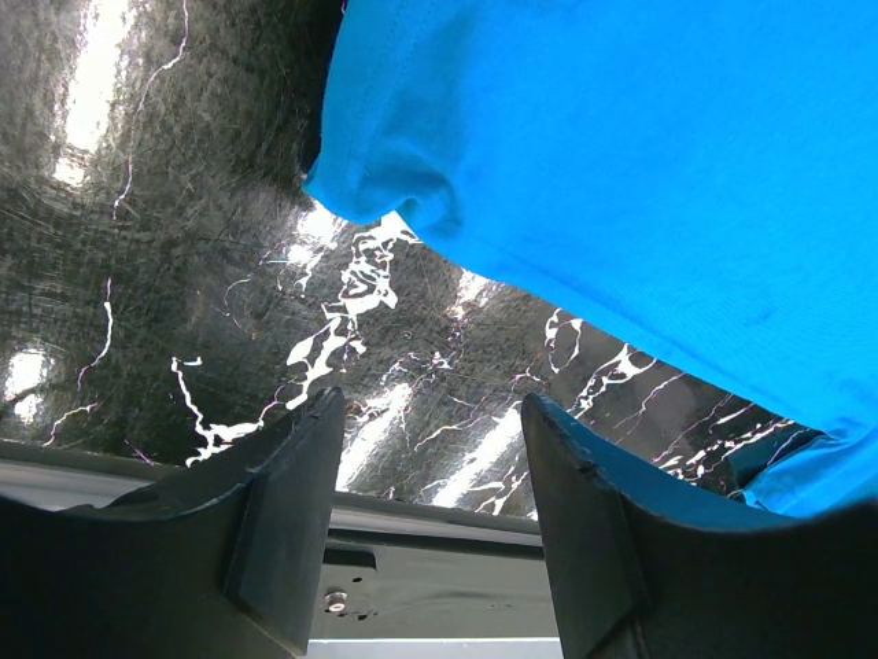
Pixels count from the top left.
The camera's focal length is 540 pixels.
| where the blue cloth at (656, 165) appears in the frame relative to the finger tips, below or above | above |
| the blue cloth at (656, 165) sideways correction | right by 3.1 in |
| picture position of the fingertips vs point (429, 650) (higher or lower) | higher |
